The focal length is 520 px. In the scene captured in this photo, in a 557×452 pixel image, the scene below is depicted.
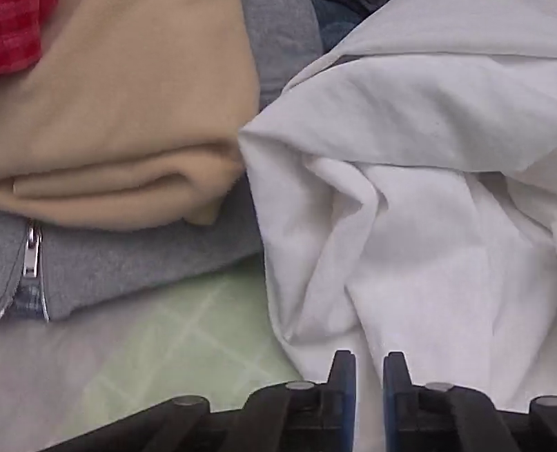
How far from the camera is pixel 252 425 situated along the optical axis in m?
0.09

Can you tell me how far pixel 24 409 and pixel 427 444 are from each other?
21.7 centimetres

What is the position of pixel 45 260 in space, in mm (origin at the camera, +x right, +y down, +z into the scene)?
(-126, 17, 257)

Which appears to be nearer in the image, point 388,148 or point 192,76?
point 388,148

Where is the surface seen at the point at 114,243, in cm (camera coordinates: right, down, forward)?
(-8.4, 0.8, 25.3)

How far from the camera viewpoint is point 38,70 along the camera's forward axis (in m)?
0.22

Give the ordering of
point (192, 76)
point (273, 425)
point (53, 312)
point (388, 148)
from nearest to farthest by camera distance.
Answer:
point (273, 425) < point (388, 148) < point (192, 76) < point (53, 312)

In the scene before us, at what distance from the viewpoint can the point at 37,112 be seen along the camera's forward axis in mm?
225

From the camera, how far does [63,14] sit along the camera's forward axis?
0.23m

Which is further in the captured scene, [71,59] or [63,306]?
[63,306]

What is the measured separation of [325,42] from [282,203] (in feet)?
0.45

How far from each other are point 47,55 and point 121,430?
19.5 cm

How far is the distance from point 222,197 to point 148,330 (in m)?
0.07

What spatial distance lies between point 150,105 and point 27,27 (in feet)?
0.25

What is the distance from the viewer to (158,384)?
0.762 feet

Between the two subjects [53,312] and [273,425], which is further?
[53,312]

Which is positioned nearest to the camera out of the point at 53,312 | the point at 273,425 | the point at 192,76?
the point at 273,425

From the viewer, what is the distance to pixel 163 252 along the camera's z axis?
0.25 m

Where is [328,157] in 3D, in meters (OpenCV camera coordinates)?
(0.018, -0.025, 0.184)

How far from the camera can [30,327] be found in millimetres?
252

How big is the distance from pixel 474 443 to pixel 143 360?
194 mm

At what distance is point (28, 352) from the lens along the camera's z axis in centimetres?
24.4

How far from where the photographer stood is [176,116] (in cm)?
21.1
